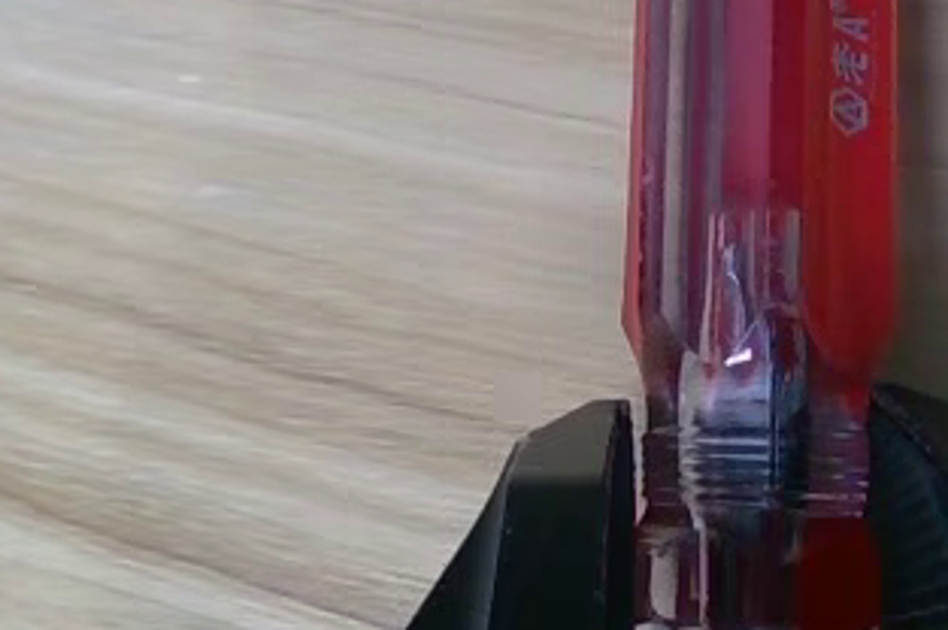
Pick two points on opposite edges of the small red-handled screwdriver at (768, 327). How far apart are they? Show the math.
Actual size: about 2.3 cm
Edge pixels: (625, 327), (891, 327)
Apparent size = 891 - 625 = 266 px
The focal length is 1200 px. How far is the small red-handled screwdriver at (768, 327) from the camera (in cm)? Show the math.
Depth = focal length * actual size / apparent size = 1200 * 2.3 / 266 = 10.4 cm
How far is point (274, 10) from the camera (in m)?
0.14
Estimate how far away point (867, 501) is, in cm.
9.5
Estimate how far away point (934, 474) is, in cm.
7.9
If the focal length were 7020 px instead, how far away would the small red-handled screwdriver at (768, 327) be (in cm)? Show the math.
Depth = focal length * actual size / apparent size = 7020 * 2.3 / 266 = 60.7 cm
